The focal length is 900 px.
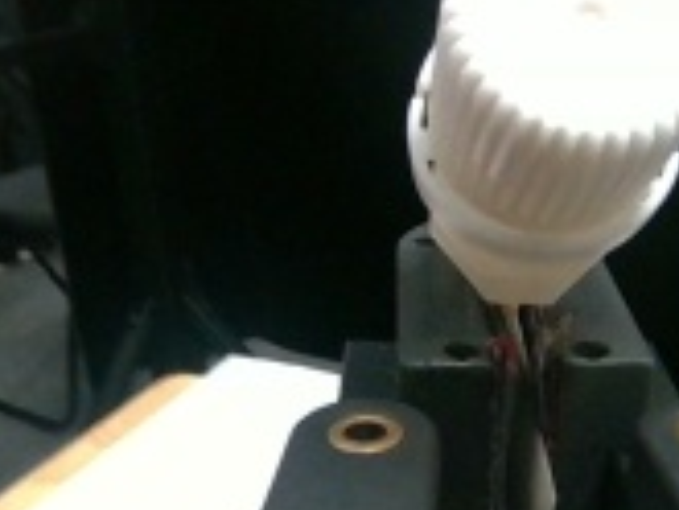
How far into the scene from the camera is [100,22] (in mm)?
1497

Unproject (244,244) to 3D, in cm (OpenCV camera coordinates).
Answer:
(-16.5, -1.7, 161.2)

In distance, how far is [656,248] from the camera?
4.039 feet

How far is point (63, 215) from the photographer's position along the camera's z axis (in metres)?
1.579

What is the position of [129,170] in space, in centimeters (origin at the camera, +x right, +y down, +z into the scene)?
(-36.0, -14.6, 158.4)

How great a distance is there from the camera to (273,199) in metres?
1.544

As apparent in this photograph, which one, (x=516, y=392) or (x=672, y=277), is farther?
(x=672, y=277)

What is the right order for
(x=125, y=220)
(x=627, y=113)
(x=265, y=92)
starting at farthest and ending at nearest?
(x=125, y=220)
(x=265, y=92)
(x=627, y=113)

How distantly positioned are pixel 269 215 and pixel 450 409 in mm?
1490

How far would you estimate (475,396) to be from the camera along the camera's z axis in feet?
0.259

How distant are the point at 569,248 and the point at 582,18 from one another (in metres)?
0.022

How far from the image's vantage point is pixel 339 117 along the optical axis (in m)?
1.422

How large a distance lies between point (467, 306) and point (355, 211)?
138.3cm

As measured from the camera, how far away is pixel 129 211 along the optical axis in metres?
1.623

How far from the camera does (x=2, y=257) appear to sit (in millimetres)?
2718

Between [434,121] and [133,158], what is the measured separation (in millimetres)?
1541

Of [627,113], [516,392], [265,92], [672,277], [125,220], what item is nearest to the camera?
[627,113]

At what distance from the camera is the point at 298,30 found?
141.0 centimetres

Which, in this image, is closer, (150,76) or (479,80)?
(479,80)

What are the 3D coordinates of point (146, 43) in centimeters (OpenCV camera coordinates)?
(-31.5, -34.9, 150.4)

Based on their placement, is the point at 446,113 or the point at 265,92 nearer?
the point at 446,113
